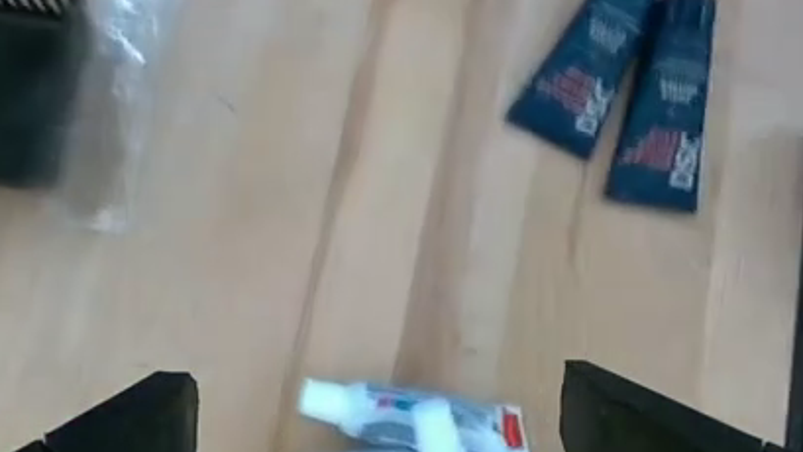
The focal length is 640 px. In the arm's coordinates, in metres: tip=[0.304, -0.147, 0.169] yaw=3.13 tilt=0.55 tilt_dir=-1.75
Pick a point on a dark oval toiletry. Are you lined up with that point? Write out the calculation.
Dark oval toiletry: pixel (558, 109)
Spot straight below the gripper: (302, 390)
Gap right in the image ≈ 0.122 m
Gap up in the image ≈ 0.132 m
Image right, in the arm's axes = (cos(yaw), sin(yaw)) = (cos(3.13), sin(3.13)) = (-1.000, 0.012)
Image up, in the arm's axes = (-sin(yaw), cos(yaw)) = (-0.012, -1.000)
Move = gap right × image right + gap up × image up = 0.122 × (-1.000, 0.012) + 0.132 × (-0.012, -1.000) = (-0.124, -0.131) m
New position = tip + move = (0.304, -0.147) + (-0.124, -0.131) = (0.180, -0.278) m
Length of the move = √((-0.124)² + (-0.131)²) = 0.180 m
Lined up (within 0.02 m)? 0.180 ≥ 0.02, so no
